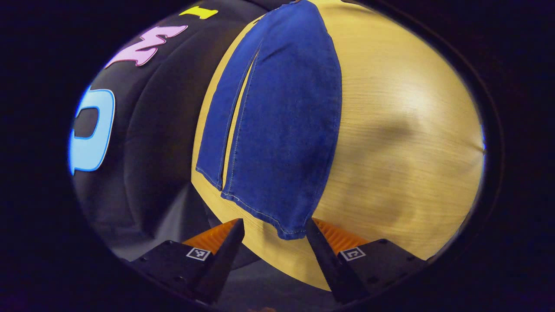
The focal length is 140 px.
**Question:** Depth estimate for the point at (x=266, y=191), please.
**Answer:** I'd estimate 18.2 centimeters.

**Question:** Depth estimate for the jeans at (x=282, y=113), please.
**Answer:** I'd estimate 16.9 centimeters.

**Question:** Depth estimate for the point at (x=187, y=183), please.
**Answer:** I'd estimate 51.4 centimeters.

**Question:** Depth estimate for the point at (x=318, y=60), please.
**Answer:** I'd estimate 13.1 centimeters.

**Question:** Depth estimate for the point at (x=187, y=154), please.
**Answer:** I'd estimate 49.5 centimeters.

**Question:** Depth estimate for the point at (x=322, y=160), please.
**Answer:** I'd estimate 13.3 centimeters.

